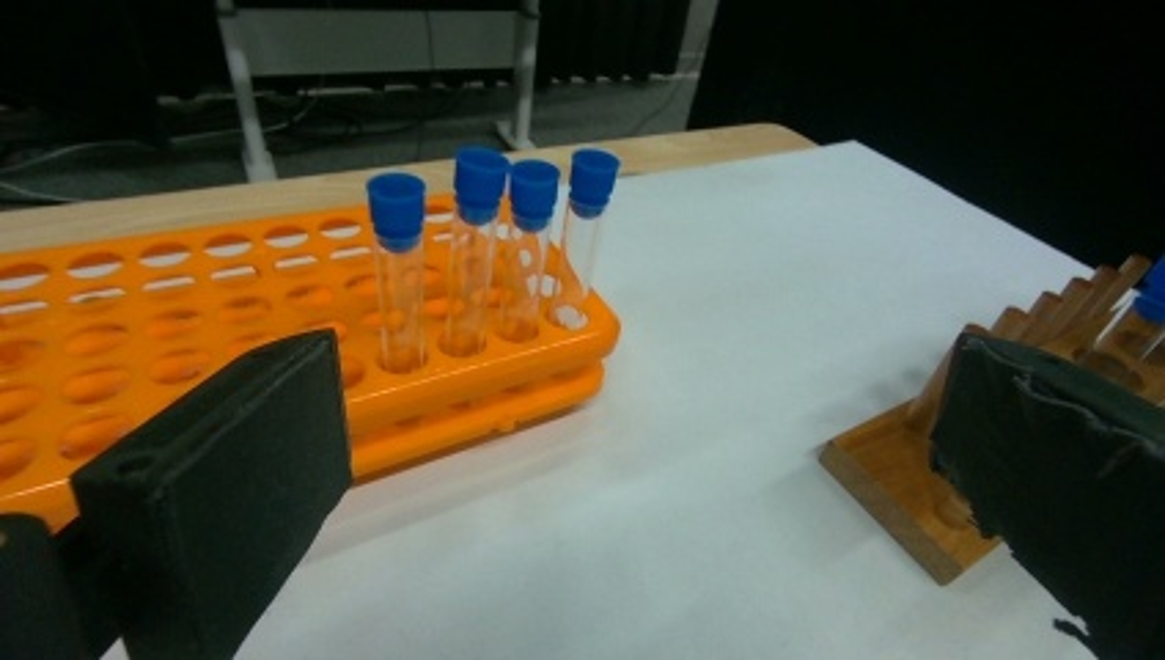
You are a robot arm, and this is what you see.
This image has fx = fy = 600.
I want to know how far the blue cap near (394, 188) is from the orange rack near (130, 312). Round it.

Approximately 12 cm.

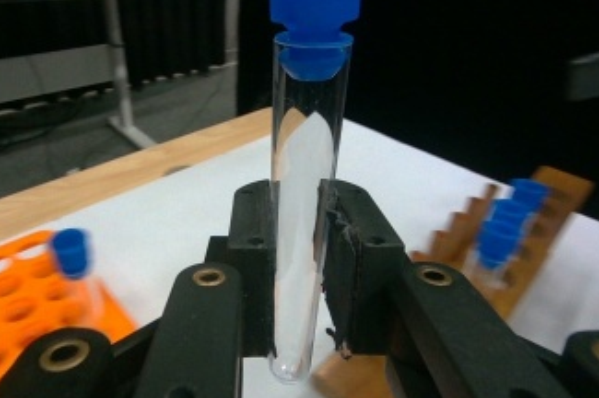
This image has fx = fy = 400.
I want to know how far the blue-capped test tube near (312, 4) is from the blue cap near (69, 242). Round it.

Approximately 15 cm.

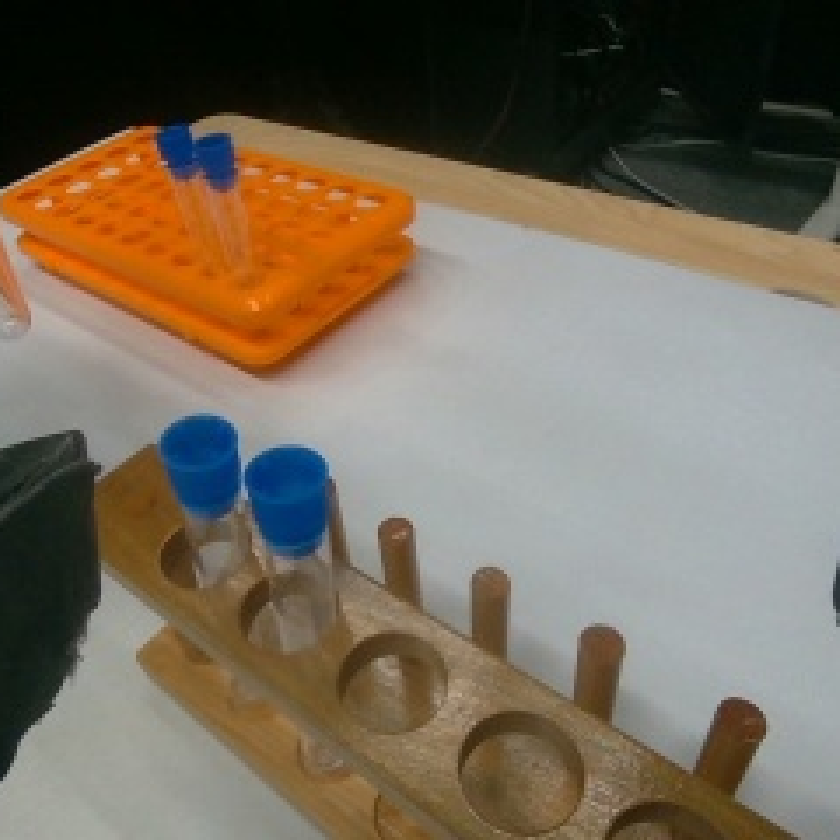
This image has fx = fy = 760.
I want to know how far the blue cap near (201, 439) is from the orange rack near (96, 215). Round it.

Approximately 32 cm.

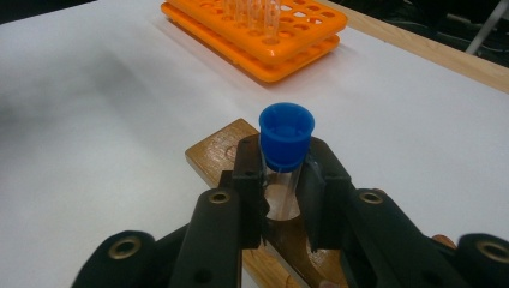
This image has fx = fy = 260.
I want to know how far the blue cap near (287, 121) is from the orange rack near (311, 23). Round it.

Approximately 26 cm.

